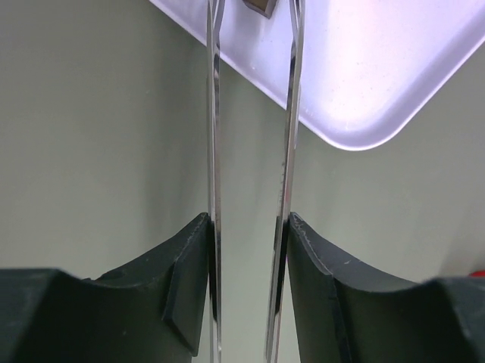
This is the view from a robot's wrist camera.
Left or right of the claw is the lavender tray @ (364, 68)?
Right

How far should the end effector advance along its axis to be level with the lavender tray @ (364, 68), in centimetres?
Roughly 9.2 centimetres

